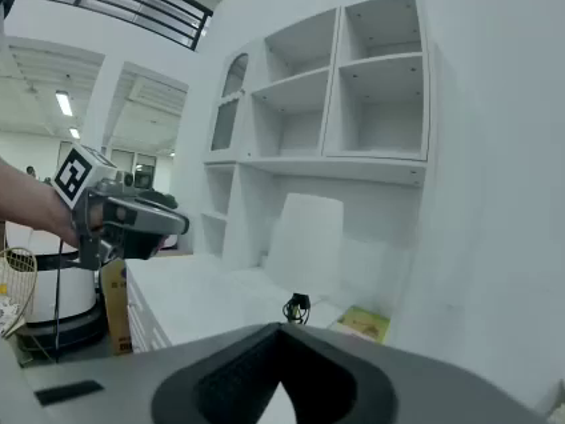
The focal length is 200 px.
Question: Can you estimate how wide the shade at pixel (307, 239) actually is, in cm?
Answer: Approximately 13.1 cm

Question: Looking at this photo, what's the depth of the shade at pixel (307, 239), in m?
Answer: Approximately 0.348 m

